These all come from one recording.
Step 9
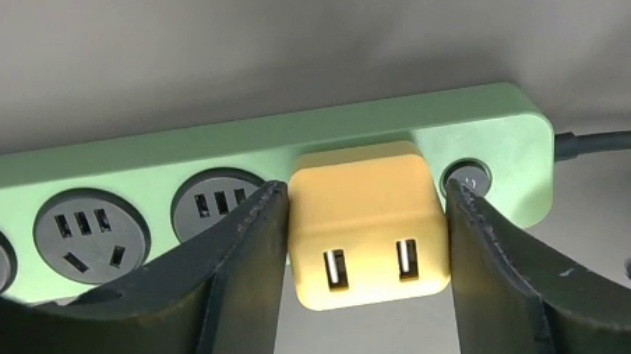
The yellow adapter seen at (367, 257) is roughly 4 centimeters across.
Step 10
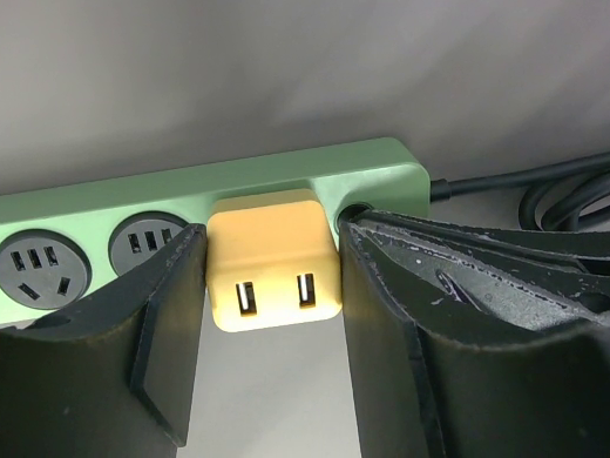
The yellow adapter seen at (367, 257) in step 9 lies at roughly 14 centimeters from the camera.
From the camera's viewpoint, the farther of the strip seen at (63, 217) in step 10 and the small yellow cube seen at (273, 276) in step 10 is the strip.
